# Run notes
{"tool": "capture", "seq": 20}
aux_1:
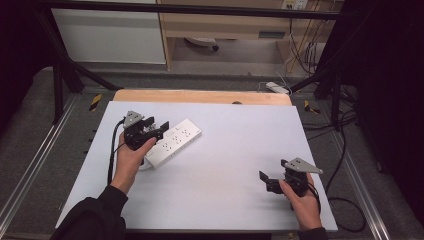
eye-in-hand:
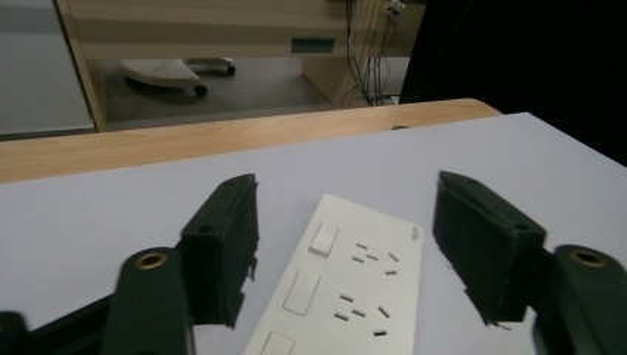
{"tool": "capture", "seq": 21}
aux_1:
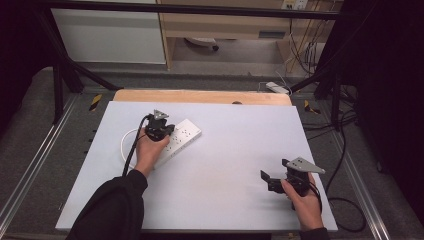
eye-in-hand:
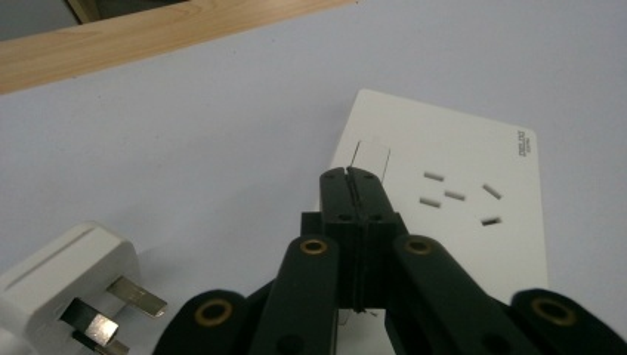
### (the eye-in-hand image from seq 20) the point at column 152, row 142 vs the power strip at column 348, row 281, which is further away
the point at column 152, row 142

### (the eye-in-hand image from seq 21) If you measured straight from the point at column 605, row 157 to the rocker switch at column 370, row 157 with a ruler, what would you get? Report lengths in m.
0.136 m

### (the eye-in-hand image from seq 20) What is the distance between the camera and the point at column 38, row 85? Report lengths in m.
1.071 m

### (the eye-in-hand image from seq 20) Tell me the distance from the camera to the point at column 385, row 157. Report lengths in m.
0.364 m

